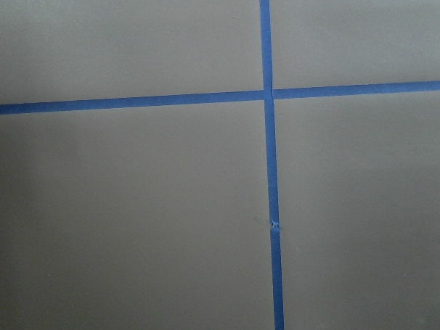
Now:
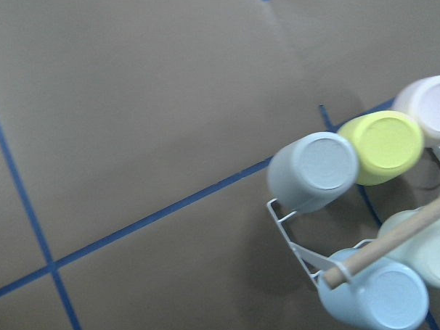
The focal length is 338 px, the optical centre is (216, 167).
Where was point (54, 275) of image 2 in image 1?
[266, 105]
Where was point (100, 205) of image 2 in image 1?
[355, 44]
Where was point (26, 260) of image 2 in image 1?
[241, 73]
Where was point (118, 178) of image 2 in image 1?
[390, 20]
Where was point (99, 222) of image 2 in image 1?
[345, 63]
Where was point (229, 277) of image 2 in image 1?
out of view
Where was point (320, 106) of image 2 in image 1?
out of view
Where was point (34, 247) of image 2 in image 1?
[256, 62]
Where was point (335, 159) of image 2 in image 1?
out of view
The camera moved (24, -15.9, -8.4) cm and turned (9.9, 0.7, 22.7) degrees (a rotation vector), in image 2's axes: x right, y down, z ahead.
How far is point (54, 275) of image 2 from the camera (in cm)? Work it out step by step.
In image 1: (266, 105)
Lens distortion: small
With the camera's turn undone = (266, 105) rotated by (-9.9, -0.7, -22.7) degrees = (245, 149)
Shift in x = 245 - 54 = 191 px
Pixels from centre = 245 - 216 = 29 px
Depth = (focal length × move right - pixels from centre × move ahead) / shift = (338 × 24 - 29 × (-8.4)) / 191 = (8112 - (-243.6)) / 191 = 8355.6 / 191 = 43.7 cm
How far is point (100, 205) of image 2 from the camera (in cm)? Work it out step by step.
In image 1: (355, 44)
Lens distortion: small
With the camera's turn undone = (355, 44) rotated by (-9.9, -0.7, -22.7) degrees = (299, 66)
Shift in x = 299 - 100 = 199 px
Pixels from centre = 299 - 216 = 83 px
Depth = (focal length × move right - pixels from centre × move ahead) / shift = (338 × 24 - 83 × (-8.4)) / 199 = (8112 - (-697.2)) / 199 = 8809.2 / 199 = 44.3 cm
